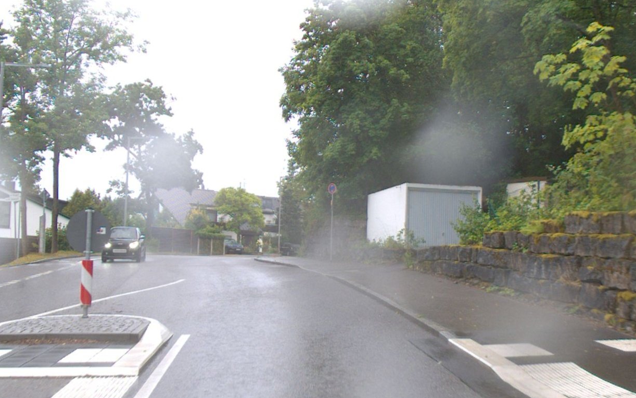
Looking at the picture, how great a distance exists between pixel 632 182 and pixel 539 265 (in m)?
2.31

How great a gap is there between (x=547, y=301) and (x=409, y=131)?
23.0 meters

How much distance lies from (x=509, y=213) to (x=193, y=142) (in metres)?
51.9

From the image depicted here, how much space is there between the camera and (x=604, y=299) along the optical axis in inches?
481

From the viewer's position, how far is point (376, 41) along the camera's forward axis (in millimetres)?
38768

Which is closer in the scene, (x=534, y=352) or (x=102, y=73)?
(x=534, y=352)

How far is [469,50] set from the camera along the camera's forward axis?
2330 cm

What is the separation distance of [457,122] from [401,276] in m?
16.4

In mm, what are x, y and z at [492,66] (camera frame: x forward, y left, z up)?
(26350, -5514, 3972)

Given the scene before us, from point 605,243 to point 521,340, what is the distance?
3.71 meters

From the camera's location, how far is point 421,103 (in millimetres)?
36375

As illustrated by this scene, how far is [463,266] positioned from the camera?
19.6 metres

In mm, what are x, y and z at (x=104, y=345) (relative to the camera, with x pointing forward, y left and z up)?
(9663, 2420, -1583)

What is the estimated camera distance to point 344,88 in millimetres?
37376

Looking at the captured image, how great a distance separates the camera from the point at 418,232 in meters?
31.1

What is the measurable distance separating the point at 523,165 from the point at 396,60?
27.8ft

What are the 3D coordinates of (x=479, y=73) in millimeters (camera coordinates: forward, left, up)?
(28293, -5469, 4039)

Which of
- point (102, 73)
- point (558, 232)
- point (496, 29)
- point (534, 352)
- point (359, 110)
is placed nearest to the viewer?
point (534, 352)

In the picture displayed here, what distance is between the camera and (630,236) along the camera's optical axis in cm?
1183

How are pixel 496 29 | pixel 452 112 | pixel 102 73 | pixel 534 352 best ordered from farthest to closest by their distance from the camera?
1. pixel 102 73
2. pixel 452 112
3. pixel 496 29
4. pixel 534 352

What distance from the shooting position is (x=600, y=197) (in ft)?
44.6

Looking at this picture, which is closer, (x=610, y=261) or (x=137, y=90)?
(x=610, y=261)

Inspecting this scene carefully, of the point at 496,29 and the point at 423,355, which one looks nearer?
the point at 423,355
